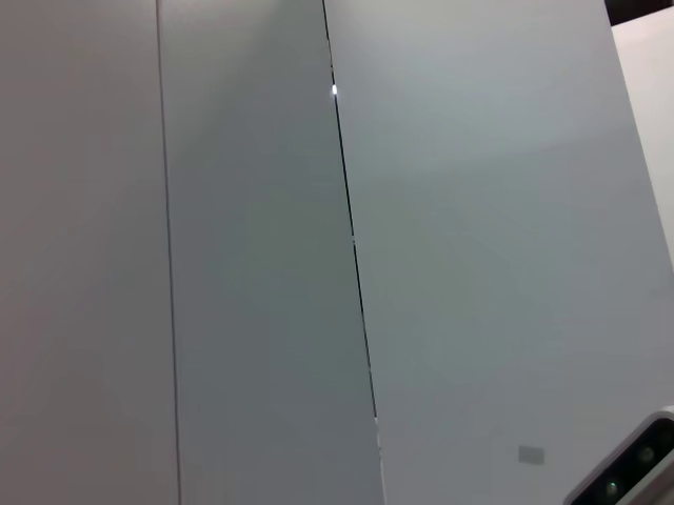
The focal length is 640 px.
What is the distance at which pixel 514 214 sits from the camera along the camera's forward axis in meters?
0.856

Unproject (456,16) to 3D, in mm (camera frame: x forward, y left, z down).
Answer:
(955, -187, -354)

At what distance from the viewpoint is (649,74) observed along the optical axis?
5.545 feet

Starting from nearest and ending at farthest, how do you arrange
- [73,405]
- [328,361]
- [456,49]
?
1. [73,405]
2. [328,361]
3. [456,49]

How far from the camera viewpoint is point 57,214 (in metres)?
0.509

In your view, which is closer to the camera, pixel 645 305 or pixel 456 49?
pixel 645 305

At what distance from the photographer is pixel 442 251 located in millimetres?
890

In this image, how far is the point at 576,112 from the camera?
0.846 m

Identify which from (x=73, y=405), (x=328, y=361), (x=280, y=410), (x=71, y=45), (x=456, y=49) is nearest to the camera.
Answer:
(x=73, y=405)

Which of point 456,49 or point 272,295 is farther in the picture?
point 456,49

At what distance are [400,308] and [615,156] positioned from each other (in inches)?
13.35

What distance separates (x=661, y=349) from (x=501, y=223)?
0.243 m

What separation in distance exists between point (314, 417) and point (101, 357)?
31.4 cm

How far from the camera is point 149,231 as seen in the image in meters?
0.593

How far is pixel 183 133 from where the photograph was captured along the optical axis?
67.4cm

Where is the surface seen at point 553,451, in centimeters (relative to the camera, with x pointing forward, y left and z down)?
(78.1, -26.9, 23.8)

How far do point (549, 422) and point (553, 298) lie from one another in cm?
15.3

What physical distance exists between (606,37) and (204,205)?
57.3 centimetres

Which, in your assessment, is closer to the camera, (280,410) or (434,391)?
(280,410)

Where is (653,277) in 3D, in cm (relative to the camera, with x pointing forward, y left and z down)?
(77.0, -38.4, 2.6)

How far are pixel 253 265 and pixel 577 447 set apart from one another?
0.441 m

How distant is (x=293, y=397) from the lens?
0.730 meters

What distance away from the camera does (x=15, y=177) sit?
48.3cm
